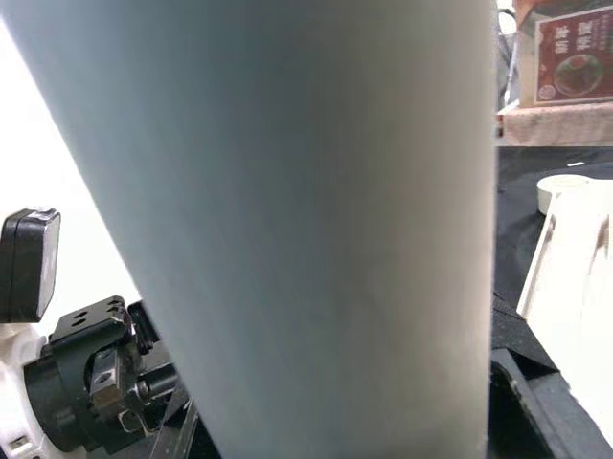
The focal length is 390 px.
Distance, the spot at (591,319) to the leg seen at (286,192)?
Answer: About 26.9 cm.
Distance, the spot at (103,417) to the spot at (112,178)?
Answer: About 12.4 cm.
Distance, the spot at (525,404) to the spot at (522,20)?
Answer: About 101.4 cm.
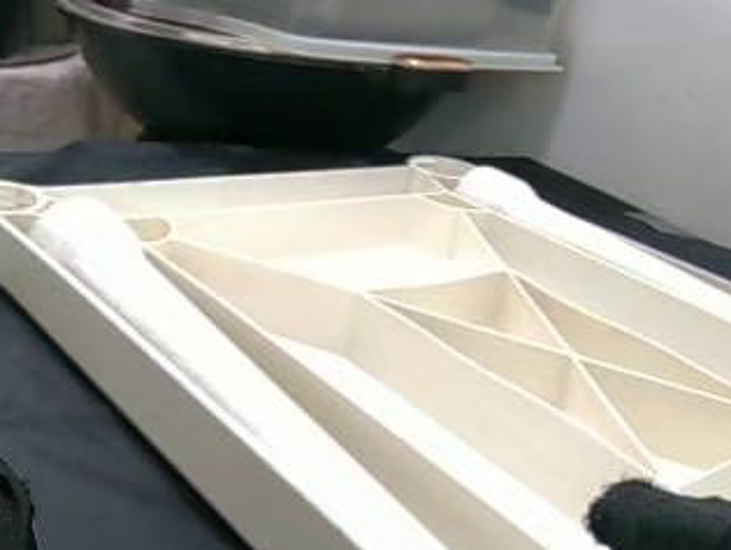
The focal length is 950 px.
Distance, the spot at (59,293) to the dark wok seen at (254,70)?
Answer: About 33.9 cm.
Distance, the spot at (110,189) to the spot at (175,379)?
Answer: About 17.8 cm.
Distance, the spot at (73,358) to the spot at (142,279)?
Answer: About 4.0 cm.
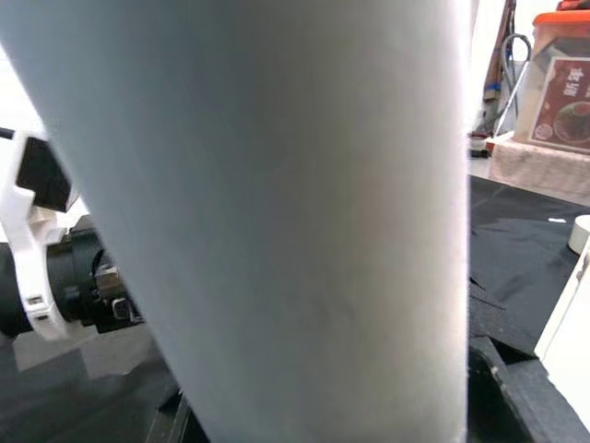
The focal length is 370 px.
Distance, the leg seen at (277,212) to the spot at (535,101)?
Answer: About 95.7 cm.
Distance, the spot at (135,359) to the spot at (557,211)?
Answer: About 53.0 cm.
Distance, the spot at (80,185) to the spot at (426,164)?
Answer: About 4.6 cm.
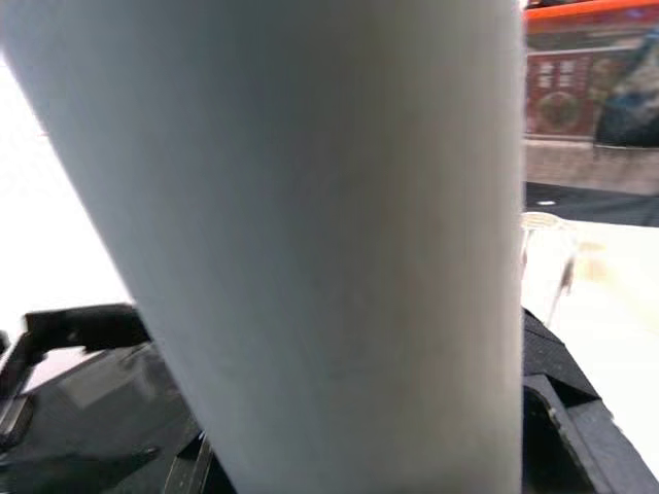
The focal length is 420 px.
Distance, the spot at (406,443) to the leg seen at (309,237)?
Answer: About 3.4 cm.
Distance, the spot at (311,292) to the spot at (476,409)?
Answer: About 3.1 cm.
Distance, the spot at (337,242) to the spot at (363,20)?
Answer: About 2.1 cm.
